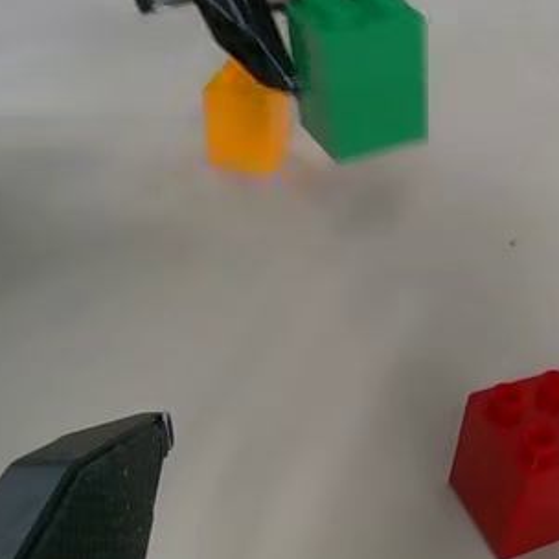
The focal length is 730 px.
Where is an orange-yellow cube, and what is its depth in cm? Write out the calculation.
Pixel: (247, 116)
Edge pixels: (205, 116), (287, 116)
Apparent size = 287 - 205 = 82 px
Physical size ≈ 3.8 cm
Distance = focal length · physical size / apparent size = 730 · 3.8 / 82 = 33.8 cm
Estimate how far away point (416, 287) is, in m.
0.294
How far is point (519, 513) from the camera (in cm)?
19.0
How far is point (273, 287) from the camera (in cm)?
28.6
